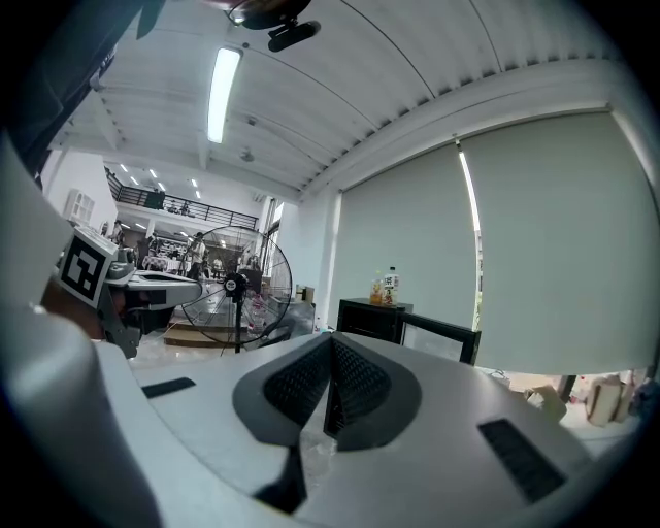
**Depth estimate for the spot at pixel (312, 277), please.
Options: 2.54 m | 3.78 m**
2.54 m

**The spot at pixel (241, 138) closer than 5 m to the lens?
Options: Yes | No**
Yes

**what is distance of the spot at pixel (448, 160) to the camera
Options: 0.75 m | 0.46 m | 1.25 m | 2.06 m**
1.25 m

**From the camera's point of view, how much farther is the spot at pixel (293, 211) than the spot at pixel (326, 284)?
Options: 1.43 m | 2.01 m | 1.02 m | 0.72 m**
1.43 m

**How far is the spot at pixel (331, 295) from me, looking through this camera?
Options: 2.41 m | 1.71 m**
2.41 m

